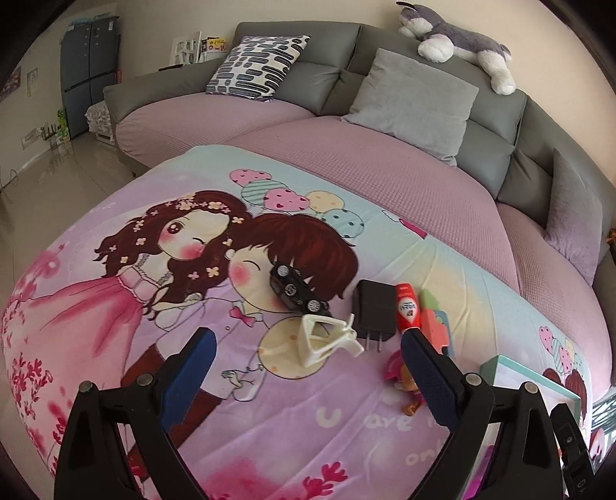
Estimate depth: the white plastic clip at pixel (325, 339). Close to 17.5 centimetres.
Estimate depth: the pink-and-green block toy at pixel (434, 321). Close to 21.9 centimetres.
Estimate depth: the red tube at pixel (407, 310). Close to 22.6 centimetres.
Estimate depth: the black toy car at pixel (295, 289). Close to 21.0 centimetres.
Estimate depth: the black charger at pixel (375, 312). Close to 20.9 centimetres.
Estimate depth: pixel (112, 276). Close to 20.4 centimetres.
